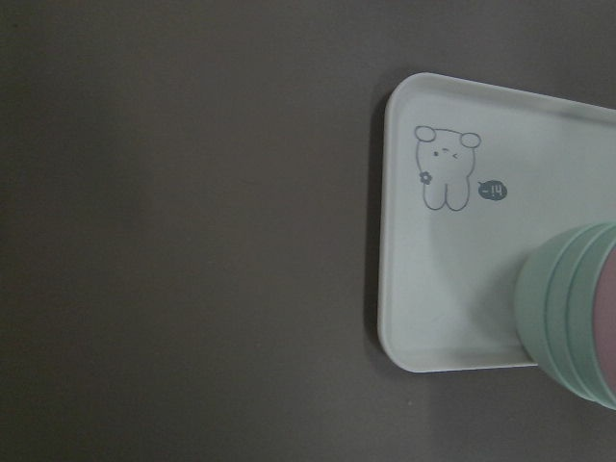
Q1. What's the camera-distance offset of point column 484, row 367 beyond point column 47, row 78?
A1. Roughly 9.0 centimeters farther from the camera.

Q2. 49 centimeters: is point column 312, row 87 farther than that from the camera? (yes/no)
A2. No

Q3. camera to point column 372, row 46 distance pls
A3. 32.9 centimeters.

Q4. depth from camera for point column 377, row 295
A4. Estimated at 33.2 centimeters.

Q5. Range to point column 94, row 402?
A5. Point column 94, row 402 sits about 27.3 centimeters away.

